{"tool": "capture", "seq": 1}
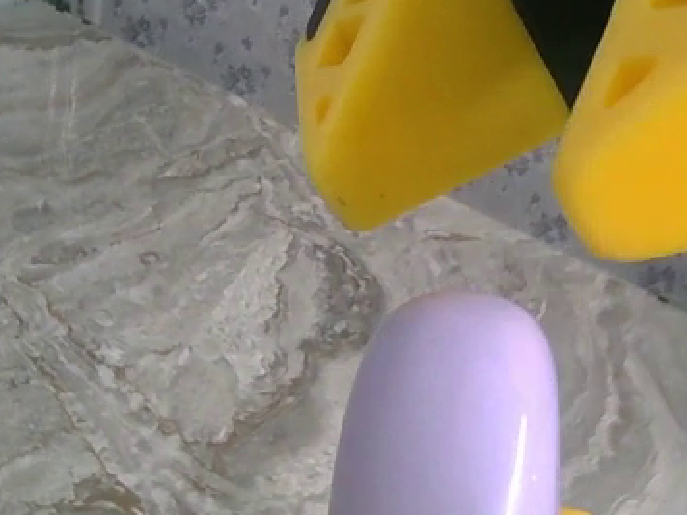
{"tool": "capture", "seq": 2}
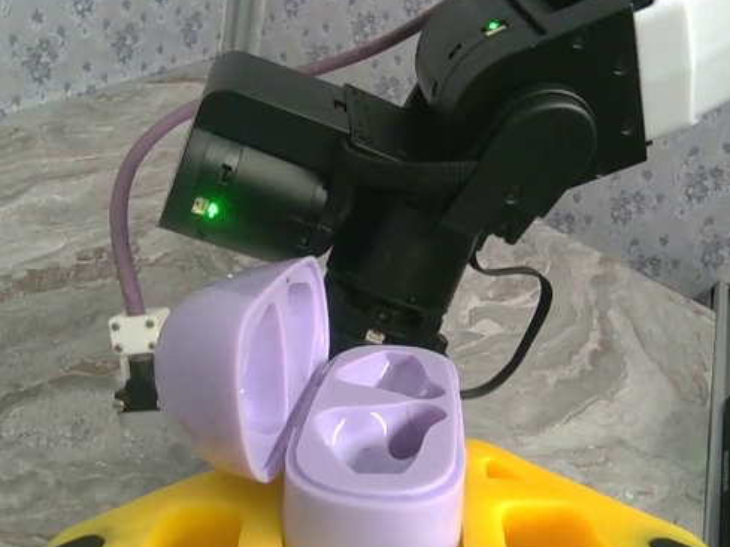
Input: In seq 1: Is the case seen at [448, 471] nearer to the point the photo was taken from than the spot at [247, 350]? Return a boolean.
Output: True
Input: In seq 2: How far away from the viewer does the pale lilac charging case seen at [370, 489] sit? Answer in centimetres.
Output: About 5.9 centimeters.
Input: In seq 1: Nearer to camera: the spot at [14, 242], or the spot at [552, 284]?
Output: The spot at [14, 242].
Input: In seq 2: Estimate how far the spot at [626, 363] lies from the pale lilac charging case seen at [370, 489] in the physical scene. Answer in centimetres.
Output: About 53.7 centimeters.
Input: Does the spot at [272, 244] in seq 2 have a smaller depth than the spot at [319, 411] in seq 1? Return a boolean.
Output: True
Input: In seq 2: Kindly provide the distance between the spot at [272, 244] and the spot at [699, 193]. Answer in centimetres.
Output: About 62.5 centimeters.
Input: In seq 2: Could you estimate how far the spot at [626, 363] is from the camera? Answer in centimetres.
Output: About 53.6 centimeters.
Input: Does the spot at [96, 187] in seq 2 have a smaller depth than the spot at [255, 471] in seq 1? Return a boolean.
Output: False
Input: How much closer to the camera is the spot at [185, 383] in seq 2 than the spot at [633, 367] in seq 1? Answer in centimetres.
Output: 49.7 centimeters.
